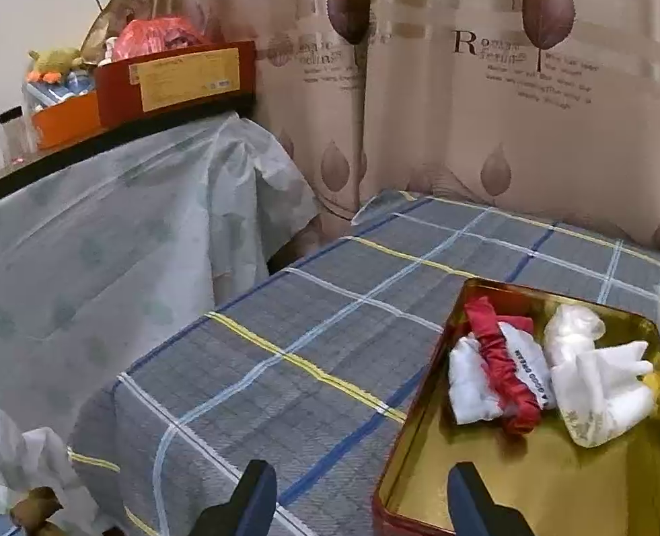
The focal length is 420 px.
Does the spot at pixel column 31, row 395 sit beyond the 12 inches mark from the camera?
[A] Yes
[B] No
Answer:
A
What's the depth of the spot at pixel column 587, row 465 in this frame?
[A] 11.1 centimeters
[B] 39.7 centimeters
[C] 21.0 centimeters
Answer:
C
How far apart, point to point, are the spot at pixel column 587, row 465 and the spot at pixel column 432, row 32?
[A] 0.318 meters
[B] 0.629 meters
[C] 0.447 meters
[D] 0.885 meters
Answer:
B
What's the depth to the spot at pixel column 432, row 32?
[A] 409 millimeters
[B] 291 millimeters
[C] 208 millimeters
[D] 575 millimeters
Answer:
D
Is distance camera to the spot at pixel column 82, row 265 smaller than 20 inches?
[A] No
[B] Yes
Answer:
A
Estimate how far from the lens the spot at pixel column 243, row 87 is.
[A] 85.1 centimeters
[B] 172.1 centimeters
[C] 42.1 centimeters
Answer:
A
